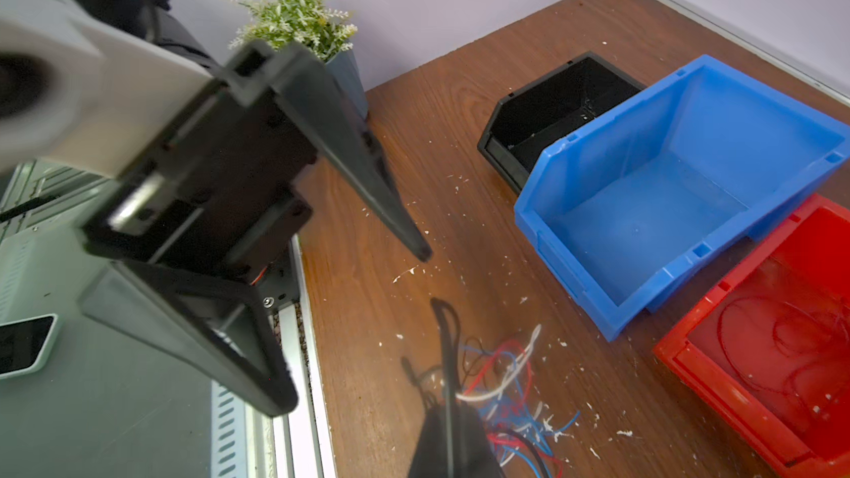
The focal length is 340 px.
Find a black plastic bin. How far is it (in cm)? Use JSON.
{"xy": [540, 112], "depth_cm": 47.8}
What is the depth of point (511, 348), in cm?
35.4
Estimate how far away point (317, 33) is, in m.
0.463
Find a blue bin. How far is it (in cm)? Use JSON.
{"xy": [699, 163], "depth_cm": 39.2}
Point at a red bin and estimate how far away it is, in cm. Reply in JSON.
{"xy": [786, 348], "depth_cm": 30.7}
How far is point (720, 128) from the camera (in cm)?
35.7
